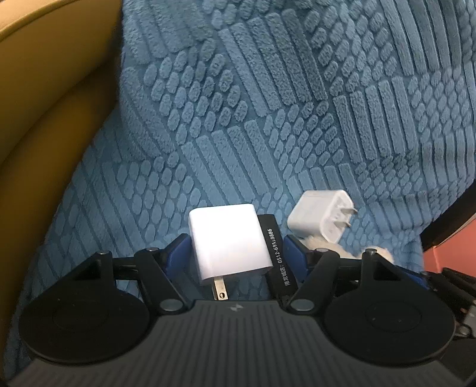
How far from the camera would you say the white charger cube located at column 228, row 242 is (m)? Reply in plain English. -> Along the camera's viewing axis, the white charger cube located at column 228, row 242 is 0.140 m out.
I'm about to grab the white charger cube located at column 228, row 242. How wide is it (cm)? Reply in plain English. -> Side to side, the width of the white charger cube located at column 228, row 242 is about 4.7 cm.
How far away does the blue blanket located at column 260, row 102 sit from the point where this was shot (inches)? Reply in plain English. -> The depth of the blue blanket located at column 260, row 102 is 5.3 in.
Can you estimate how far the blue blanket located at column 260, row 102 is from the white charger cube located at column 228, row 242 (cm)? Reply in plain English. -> The white charger cube located at column 228, row 242 and the blue blanket located at column 260, row 102 sit about 9.1 cm from each other.
